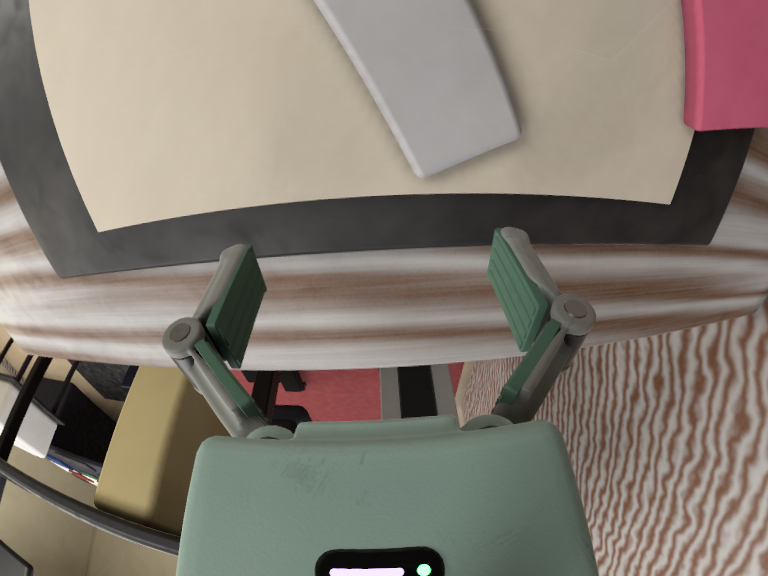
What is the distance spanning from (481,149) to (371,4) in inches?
2.80

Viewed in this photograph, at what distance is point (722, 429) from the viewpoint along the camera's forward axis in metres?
0.301

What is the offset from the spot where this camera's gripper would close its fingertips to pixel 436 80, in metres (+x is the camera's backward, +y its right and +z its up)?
(0.030, 0.023, 0.063)

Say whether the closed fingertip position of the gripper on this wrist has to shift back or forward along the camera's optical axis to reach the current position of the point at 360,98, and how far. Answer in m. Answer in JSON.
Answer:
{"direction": "back", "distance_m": 0.019}

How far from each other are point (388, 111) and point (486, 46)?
45mm

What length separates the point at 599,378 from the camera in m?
0.688

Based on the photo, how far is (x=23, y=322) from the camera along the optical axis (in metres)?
0.217

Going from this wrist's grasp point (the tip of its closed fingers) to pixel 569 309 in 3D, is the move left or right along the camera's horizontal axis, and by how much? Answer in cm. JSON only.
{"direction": "right", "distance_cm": 6.0}

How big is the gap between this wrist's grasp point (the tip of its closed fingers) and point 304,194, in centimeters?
4.4

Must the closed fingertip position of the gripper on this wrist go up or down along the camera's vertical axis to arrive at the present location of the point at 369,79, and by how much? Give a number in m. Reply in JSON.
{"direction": "up", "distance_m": 0.063}

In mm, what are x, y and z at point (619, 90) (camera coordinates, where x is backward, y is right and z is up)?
(-108, 107, 89)

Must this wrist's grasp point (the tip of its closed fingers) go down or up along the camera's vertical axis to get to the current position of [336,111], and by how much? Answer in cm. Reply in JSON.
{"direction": "up", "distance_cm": 5.7}

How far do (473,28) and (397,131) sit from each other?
50 millimetres

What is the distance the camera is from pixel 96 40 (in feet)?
0.259

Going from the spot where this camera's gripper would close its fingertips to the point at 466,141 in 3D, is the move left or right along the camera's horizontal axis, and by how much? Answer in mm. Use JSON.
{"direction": "right", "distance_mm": 37}

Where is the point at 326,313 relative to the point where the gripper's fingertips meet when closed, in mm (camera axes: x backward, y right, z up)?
(-81, -33, -29)

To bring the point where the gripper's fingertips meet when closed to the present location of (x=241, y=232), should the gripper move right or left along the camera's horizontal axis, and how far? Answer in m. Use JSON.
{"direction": "left", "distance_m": 0.068}

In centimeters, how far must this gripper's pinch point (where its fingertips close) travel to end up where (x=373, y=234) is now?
3.1

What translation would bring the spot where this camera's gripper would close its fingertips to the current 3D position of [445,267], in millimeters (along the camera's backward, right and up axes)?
(-59, 40, 0)

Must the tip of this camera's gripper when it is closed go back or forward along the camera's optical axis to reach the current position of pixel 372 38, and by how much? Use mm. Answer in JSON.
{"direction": "back", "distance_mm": 41}
